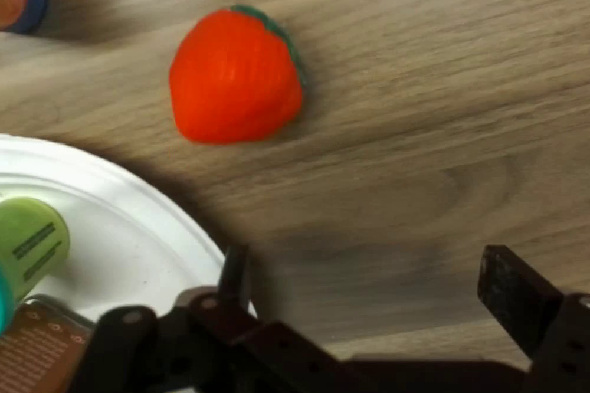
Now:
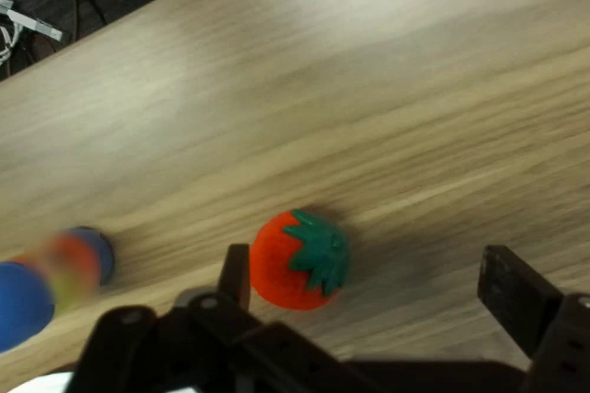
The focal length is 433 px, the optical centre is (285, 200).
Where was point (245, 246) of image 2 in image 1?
on the gripper
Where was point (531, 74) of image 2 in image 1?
out of view
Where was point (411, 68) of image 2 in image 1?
out of view
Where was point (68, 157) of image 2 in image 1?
out of view
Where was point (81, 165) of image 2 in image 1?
out of view
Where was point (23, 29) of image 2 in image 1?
out of view
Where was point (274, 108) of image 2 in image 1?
out of view
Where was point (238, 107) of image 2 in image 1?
out of view
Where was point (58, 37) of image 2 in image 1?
out of view
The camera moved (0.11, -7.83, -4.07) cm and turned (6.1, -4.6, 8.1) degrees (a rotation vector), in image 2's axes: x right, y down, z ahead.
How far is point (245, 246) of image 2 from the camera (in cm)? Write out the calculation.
Match in image 1: it moves with the camera, so can't triangulate
Estimated depth ~ 15.0 cm
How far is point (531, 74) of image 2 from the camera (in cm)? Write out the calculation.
Match in image 1: out of view, so can't triangulate
Estimated depth ~ 18.4 cm
